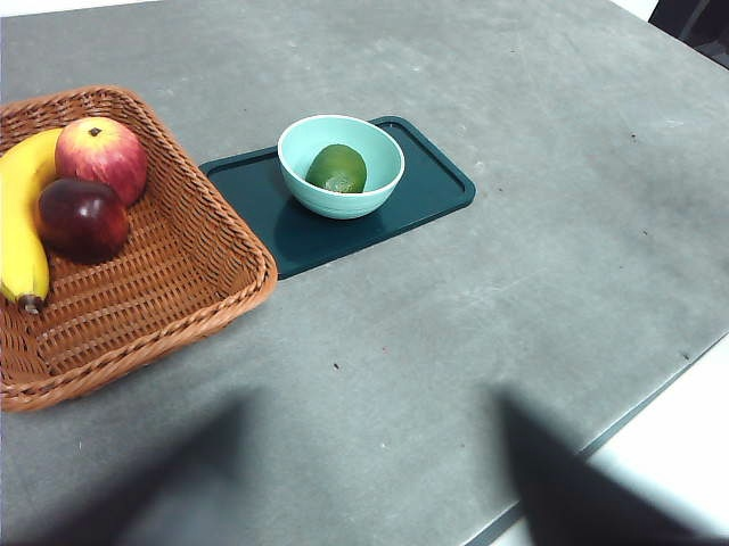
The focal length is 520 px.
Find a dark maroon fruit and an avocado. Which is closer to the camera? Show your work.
Dark maroon fruit: pixel (83, 220), depth ≈ 38.1 cm
Avocado: pixel (337, 170), depth ≈ 49.6 cm
Compare the depths: 38.1 < 49.6
Closer: dark maroon fruit
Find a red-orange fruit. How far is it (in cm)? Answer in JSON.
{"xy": [103, 156], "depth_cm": 41.3}
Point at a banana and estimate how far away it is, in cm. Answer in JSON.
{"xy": [21, 217], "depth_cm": 39.0}
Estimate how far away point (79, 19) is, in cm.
66.9
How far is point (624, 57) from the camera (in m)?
0.867
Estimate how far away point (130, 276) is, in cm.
41.9
